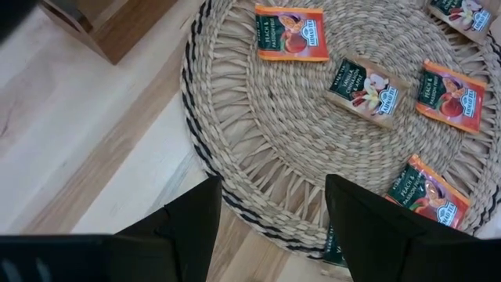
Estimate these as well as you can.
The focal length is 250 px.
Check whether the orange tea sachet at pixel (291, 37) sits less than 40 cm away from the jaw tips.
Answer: Yes
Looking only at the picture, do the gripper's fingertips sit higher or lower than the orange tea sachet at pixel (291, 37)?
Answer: Lower
